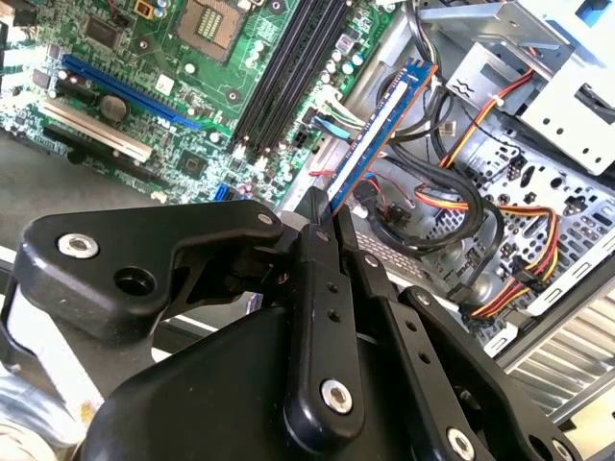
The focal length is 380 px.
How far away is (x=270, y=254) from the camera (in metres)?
0.106

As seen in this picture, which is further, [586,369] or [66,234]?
[586,369]

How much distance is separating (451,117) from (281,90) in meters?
0.150

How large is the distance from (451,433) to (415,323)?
32 millimetres

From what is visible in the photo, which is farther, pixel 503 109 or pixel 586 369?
pixel 586 369

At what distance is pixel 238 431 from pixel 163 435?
1.1 cm

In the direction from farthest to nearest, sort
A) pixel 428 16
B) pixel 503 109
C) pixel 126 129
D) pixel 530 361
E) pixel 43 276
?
pixel 530 361 > pixel 126 129 > pixel 503 109 > pixel 428 16 > pixel 43 276

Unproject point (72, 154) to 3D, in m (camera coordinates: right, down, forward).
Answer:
(-0.201, -0.065, 0.323)

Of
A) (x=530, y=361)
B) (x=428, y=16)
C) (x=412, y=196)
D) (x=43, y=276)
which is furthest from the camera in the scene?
(x=530, y=361)

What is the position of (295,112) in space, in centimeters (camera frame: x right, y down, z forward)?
(-0.9, -9.8, 31.9)

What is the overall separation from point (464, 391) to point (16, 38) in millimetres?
371

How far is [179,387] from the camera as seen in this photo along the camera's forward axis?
5.9 cm

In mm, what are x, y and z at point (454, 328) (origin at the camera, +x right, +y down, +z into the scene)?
(41, 28, 106)

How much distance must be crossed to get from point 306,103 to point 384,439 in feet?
0.939

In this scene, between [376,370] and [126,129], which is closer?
[376,370]

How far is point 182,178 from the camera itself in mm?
344

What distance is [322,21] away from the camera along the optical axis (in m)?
0.285

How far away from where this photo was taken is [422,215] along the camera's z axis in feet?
1.258

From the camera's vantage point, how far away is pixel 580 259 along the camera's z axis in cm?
22.4

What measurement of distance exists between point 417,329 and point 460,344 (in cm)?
1.6

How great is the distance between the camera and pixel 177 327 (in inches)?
9.04

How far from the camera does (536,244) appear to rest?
0.268 m

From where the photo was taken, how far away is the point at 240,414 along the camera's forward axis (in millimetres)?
60
